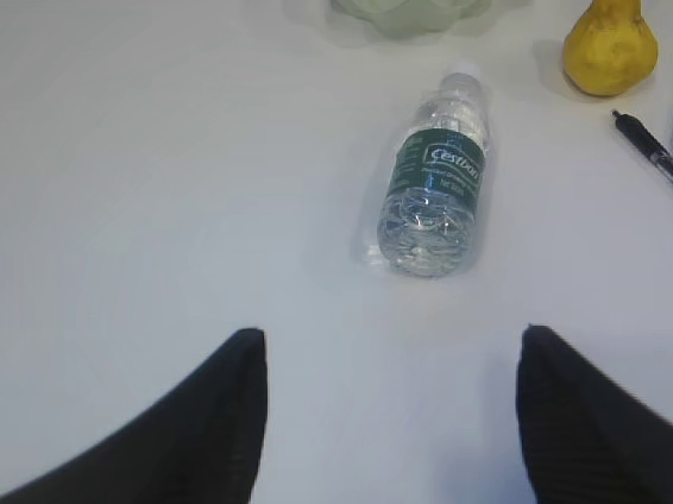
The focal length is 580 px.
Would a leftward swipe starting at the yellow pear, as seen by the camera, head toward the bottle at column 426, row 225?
yes
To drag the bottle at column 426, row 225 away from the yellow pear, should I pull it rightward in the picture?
no
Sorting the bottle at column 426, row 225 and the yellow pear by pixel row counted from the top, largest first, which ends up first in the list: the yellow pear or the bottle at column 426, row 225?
the bottle
